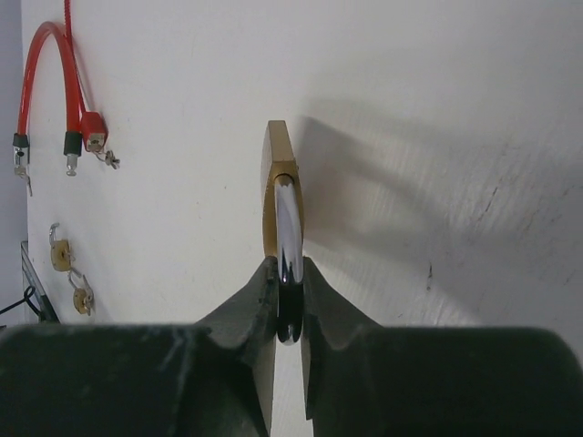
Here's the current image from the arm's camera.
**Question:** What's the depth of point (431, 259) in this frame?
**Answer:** 15.1 centimeters

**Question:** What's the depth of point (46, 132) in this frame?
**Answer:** 56.8 centimeters

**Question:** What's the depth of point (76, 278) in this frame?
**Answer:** 52.2 centimeters

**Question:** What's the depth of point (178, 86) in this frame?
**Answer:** 27.8 centimeters

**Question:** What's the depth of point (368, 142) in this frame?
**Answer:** 16.7 centimeters

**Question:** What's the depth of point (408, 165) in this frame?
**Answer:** 15.4 centimeters

